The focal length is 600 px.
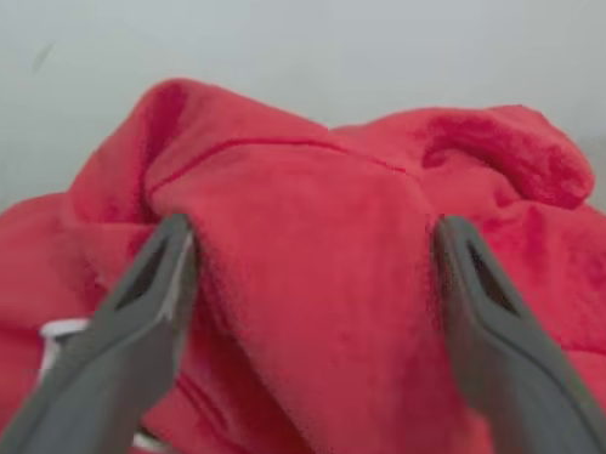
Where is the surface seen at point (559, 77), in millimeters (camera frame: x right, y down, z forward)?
(249, -146, 558)

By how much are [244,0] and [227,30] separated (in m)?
0.022

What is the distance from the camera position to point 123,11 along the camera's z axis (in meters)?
0.330

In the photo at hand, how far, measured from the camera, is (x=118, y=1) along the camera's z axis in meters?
0.325

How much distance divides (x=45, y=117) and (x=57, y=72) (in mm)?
31

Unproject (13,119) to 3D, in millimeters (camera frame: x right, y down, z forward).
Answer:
(-168, -63, 345)

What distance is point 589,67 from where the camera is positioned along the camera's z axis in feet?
1.879

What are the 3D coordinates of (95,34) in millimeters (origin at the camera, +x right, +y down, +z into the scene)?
(-118, -109, 332)

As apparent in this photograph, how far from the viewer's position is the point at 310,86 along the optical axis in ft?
1.404

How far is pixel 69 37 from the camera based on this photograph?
0.327 metres

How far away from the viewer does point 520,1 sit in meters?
0.466

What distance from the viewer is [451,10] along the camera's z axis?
0.438m

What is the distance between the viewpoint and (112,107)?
36.8 centimetres

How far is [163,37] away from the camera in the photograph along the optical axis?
1.152 ft
